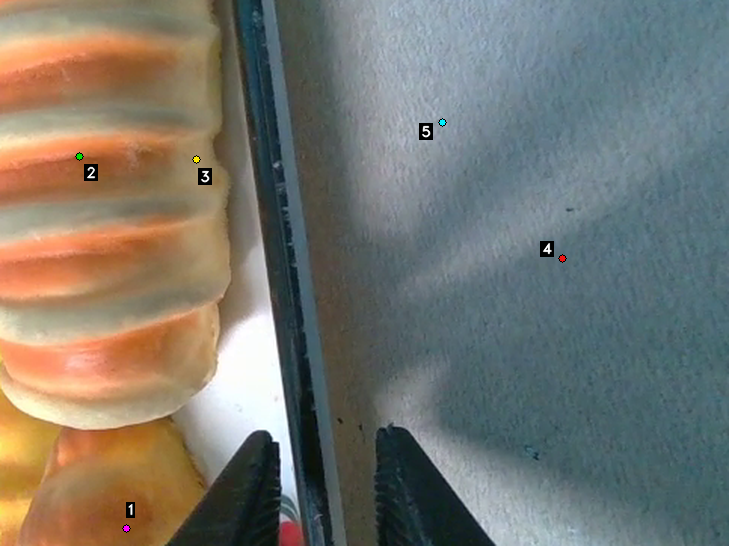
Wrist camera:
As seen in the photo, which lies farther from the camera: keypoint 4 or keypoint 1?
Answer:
keypoint 1
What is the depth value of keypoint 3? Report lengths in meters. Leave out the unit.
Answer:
0.102
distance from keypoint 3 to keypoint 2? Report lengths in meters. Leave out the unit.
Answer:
0.020
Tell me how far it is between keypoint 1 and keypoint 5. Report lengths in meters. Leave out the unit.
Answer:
0.102
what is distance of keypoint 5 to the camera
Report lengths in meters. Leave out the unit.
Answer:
0.095
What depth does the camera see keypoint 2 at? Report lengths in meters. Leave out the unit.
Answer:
0.092
